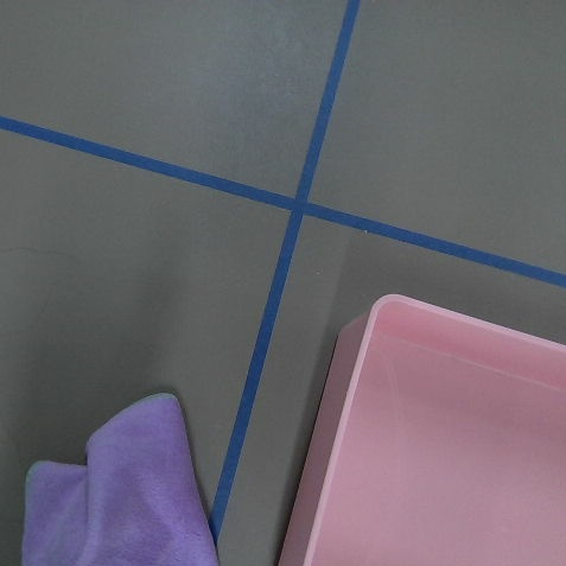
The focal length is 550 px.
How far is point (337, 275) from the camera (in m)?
0.430
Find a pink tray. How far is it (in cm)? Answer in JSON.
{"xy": [447, 459], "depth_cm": 40.9}
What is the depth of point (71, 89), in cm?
44.6
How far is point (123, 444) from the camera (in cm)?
36.1
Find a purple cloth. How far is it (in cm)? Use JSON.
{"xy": [122, 510], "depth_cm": 33.0}
